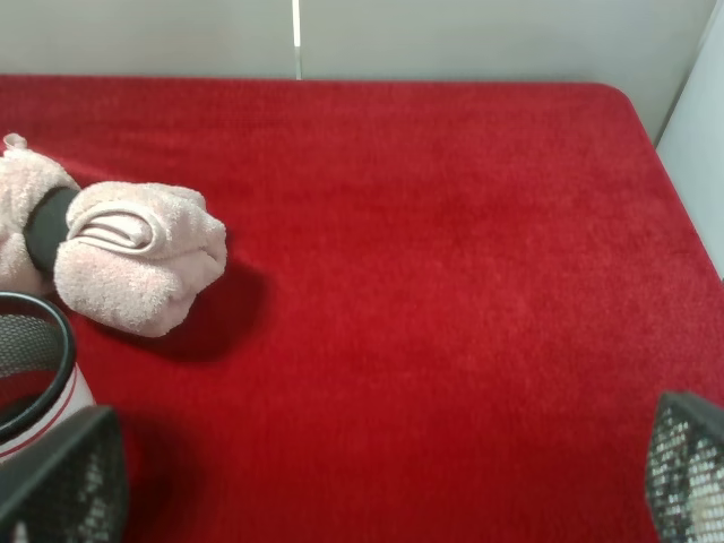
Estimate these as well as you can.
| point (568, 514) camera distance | 37.8 cm. |
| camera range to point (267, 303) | 46.8 cm. |
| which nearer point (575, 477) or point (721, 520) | Point (721, 520). |
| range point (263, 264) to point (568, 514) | 25.8 cm. |
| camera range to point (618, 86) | 70.5 cm. |
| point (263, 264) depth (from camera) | 49.2 cm. |
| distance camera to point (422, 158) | 57.9 cm. |
